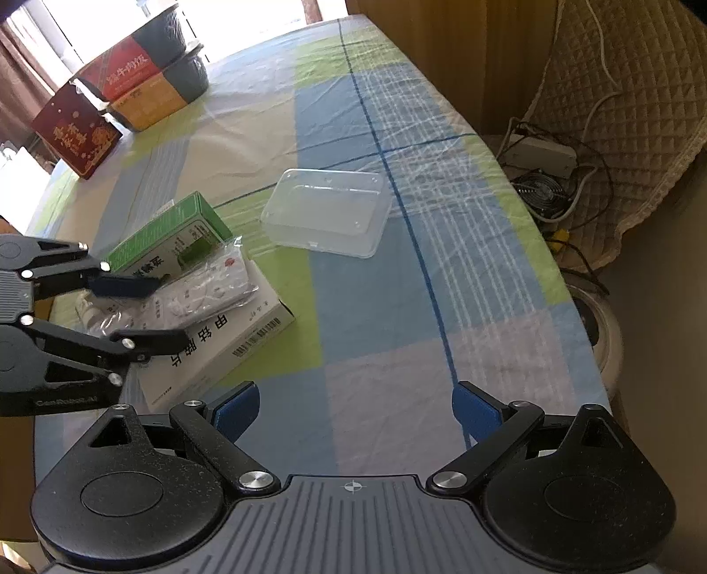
Can you tell if pixel (543, 557) is more than 2 cm away from the camera?
A. Yes B. No
A.
Which of pixel (154, 213) and pixel (239, 467) is the camera farther from?
A. pixel (154, 213) B. pixel (239, 467)
A.
Report the point-to-point distance between pixel (235, 348) and pixel (321, 89).
A. 32 cm B. 10 cm C. 18 cm D. 6 cm
A.
What distance is pixel (137, 247) from the camera at?
A. 83 cm B. 11 cm C. 21 cm D. 42 cm
C.
Tell which is farther away: pixel (235, 348) or pixel (321, 89).
A. pixel (235, 348) B. pixel (321, 89)
B.
I'd like the distance from the camera to pixel (420, 368).
A. 11 cm B. 19 cm
B.
Compute the norm of the vector from pixel (543, 557) to pixel (239, 467).
A. 9 cm B. 6 cm
B.
